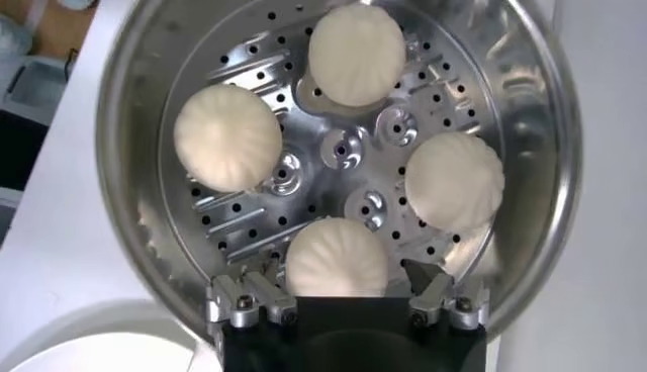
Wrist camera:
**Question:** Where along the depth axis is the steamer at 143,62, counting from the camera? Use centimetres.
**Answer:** 21.0cm from the camera.

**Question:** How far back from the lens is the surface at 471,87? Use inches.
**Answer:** Roughly 10.9in.

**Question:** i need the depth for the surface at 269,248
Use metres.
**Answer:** 0.259m, roughly.

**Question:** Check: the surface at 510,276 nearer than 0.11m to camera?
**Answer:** No.

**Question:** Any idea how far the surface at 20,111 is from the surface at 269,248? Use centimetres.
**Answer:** About 103.7cm, straight-line.

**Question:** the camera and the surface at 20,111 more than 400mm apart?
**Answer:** Yes.

